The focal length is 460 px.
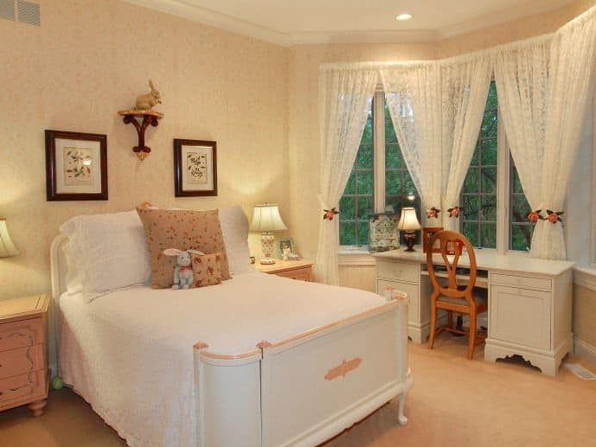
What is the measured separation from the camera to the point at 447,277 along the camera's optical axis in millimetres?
3732

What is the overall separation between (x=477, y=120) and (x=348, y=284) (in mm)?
1962

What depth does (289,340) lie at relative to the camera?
1.96 meters

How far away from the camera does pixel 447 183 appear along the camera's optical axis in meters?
4.33

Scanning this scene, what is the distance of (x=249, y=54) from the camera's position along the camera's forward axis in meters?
4.26

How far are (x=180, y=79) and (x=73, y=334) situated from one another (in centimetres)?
210

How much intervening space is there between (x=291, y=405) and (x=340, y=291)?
0.85 meters

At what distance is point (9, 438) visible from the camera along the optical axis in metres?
2.55

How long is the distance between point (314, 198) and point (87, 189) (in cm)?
209

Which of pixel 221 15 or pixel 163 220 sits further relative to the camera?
pixel 221 15

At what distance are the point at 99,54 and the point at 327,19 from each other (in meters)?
1.93

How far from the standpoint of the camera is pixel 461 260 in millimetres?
3660

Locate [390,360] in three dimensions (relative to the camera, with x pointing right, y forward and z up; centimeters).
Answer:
(51, 258, -76)

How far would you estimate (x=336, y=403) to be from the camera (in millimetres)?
2235

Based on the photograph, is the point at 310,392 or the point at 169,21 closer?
the point at 310,392

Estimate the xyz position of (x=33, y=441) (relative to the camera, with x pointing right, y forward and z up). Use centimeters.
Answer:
(-140, 252, -115)

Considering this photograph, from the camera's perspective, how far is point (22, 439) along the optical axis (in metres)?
2.54

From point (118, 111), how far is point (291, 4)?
1.62 metres

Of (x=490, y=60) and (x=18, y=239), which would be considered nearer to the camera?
(x=18, y=239)

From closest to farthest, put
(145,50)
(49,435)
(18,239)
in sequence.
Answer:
1. (49,435)
2. (18,239)
3. (145,50)

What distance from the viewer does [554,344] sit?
127 inches

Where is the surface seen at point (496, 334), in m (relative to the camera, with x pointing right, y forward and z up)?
(1.50, 3.47, -0.83)

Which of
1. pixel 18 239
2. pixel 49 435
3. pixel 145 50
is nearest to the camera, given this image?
pixel 49 435
